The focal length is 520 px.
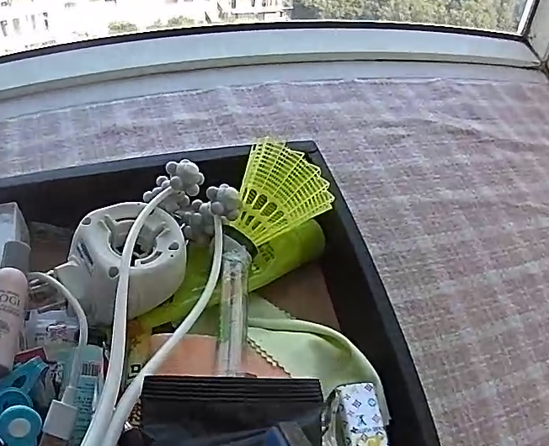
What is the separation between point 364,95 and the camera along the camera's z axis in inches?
19.51

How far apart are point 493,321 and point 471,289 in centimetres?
2.8

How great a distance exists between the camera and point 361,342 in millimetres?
296

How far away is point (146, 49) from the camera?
470mm

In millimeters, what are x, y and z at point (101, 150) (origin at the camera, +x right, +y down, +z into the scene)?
(-135, -60, 396)

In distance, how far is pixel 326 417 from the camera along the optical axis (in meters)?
0.24

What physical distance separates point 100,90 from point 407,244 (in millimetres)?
295

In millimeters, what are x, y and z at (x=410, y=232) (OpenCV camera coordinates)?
(105, 5, 387)

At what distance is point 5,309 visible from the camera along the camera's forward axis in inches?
8.87

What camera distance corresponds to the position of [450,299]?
35.4 cm

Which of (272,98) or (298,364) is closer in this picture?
(298,364)

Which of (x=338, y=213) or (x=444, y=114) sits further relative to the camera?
(x=444, y=114)

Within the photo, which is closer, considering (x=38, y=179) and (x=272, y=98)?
(x=38, y=179)

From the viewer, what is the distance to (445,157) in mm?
456

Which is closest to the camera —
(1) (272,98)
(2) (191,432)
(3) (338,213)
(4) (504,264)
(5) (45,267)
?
(2) (191,432)

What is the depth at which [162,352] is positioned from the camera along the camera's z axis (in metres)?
0.22

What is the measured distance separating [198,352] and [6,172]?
0.24 metres

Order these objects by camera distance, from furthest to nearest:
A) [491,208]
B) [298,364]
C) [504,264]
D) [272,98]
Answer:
[272,98] > [491,208] > [504,264] > [298,364]

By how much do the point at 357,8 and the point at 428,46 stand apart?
93mm

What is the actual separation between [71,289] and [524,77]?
607 millimetres

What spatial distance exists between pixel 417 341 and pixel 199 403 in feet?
0.60

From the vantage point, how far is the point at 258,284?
31.0 centimetres

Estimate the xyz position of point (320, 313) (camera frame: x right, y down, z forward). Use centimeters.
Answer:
(3.0, 5.6, 32.5)
